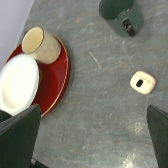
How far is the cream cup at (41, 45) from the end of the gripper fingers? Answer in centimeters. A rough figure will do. 41
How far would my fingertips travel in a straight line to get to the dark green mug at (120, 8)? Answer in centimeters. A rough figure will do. 40
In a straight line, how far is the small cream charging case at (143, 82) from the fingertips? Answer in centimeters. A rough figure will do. 28
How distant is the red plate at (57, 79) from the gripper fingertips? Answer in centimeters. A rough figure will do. 43
